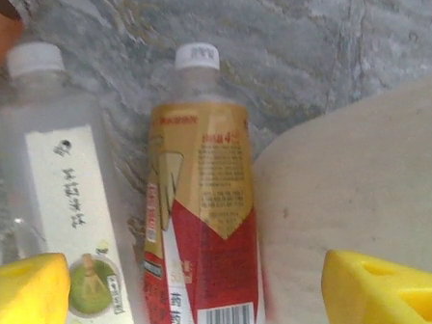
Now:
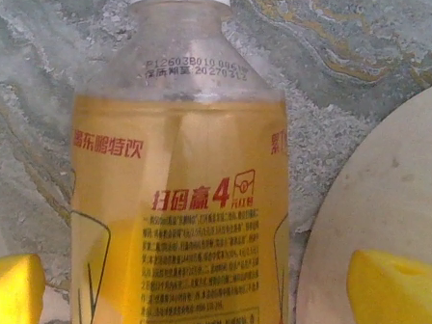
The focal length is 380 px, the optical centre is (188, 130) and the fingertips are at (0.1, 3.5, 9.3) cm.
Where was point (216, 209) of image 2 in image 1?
[226, 143]
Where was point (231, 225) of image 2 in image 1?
[231, 151]
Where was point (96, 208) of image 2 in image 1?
[175, 147]
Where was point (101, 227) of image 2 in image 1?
[178, 154]
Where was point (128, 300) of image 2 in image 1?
[193, 181]
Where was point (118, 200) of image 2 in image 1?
[186, 141]
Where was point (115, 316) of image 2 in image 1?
[186, 190]
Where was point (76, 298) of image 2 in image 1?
[164, 191]
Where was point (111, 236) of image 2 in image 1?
[184, 156]
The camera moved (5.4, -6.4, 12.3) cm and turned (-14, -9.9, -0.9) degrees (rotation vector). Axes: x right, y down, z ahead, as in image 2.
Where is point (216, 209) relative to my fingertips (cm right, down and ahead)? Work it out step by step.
Same point in image 1: (226, 143)
Lens distortion: small
With the camera's turn undone = (226, 143) rotated by (14, 9.9, 0.9) degrees = (297, 49)
Disparity in y = 49 - 209 = -160 px
Pixels from centre = 49 - 130 = -81 px
Depth = (focal length × move down - pixels from centre × move ahead) / disparity = (380 × (-6.4) - (-81) × 12.3) / (-160) = (-2432 - (-996.3)) / (-160) = -1435.7 / (-160) = 9.0 cm
Right of the camera = (x - centre x) × depth / focal length = (216 - 188) × 9.0 / 380 = 0.7 cm
Down from the camera = (y - centre y) × depth / focal length = (209 - 130) × 9.0 / 380 = 1.9 cm
Offset = (right, down, depth) - fingertips = (0.7, 1.9, 9.0) - (0.1, 3.5, 9.3) = (0.6, -1.6, -0.3) cm
If I closed now, would that point be between the fingertips? maybe
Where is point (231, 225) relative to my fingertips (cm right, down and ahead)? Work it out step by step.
Same point in image 1: (231, 151)
Lens distortion: small
With the camera's turn undone = (231, 151) rotated by (14, 9.9, 0.9) degrees = (302, 57)
Disparity in y = 57 - 225 = -168 px
Pixels from centre = 57 - 130 = -73 px
Depth = (focal length × move down - pixels from centre × move ahead) / disparity = (380 × (-6.4) - (-73) × 12.3) / (-168) = (-2432 - (-897.9)) / (-168) = -1534.1 / (-168) = 9.1 cm
Right of the camera = (x - centre x) × depth / focal length = (231 - 188) × 9.1 / 380 = 1.0 cm
Down from the camera = (y - centre y) × depth / focal length = (225 - 130) × 9.1 / 380 = 2.3 cm
Offset = (right, down, depth) - fingertips = (1.0, 2.3, 9.1) - (0.1, 3.5, 9.3) = (0.9, -1.2, -0.2) cm
If I closed now, would that point be between the fingertips? maybe
